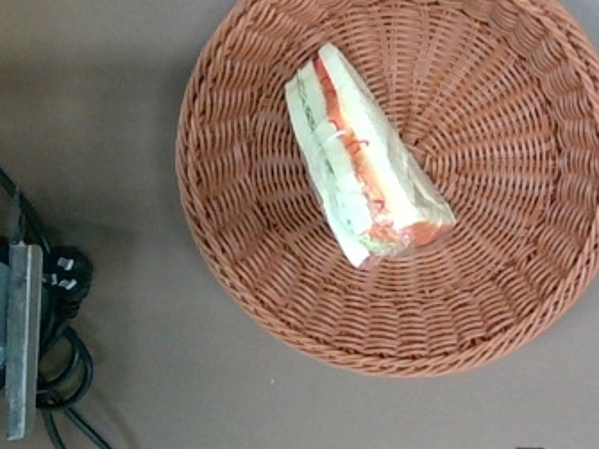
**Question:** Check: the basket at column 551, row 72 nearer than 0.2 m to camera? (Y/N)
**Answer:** N

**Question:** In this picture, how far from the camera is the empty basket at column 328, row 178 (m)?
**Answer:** I can't spot any empty basket.

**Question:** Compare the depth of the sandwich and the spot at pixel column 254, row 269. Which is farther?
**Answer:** the spot at pixel column 254, row 269

